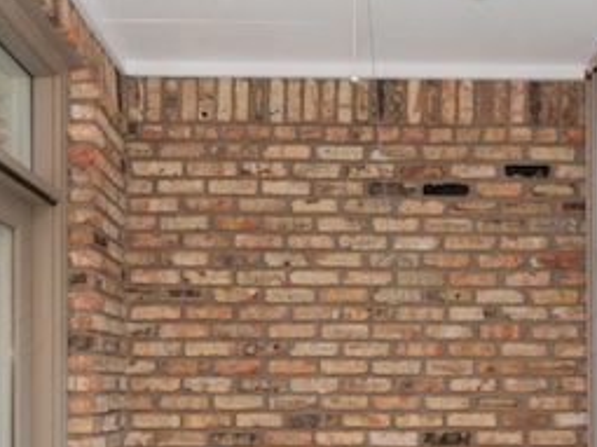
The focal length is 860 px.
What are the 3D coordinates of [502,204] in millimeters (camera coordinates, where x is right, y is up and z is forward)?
(827, 70, 3487)

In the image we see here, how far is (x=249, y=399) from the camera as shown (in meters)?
3.39

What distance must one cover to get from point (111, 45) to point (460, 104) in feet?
4.56

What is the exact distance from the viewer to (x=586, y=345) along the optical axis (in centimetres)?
339

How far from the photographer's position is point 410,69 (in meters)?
3.55

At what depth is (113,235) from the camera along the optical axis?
3.34 meters

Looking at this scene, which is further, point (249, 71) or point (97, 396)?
point (249, 71)

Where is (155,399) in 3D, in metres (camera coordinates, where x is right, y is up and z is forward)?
(-0.57, -0.71, 3.41)

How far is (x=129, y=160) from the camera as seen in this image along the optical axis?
3566 mm

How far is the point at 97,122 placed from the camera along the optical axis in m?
3.21

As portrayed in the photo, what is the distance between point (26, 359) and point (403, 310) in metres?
1.45

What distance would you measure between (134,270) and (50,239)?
0.53 meters

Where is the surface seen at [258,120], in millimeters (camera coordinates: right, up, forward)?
(-157, 406, 3567)

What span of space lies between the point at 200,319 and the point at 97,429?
2.07 feet

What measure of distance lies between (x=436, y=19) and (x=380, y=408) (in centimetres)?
148

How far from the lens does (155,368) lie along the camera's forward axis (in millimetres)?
3424

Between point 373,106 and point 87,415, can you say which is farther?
point 373,106

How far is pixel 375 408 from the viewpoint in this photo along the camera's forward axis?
3368 millimetres

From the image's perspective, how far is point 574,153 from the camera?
353 centimetres

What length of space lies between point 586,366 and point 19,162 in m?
2.25

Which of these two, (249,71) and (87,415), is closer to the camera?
(87,415)
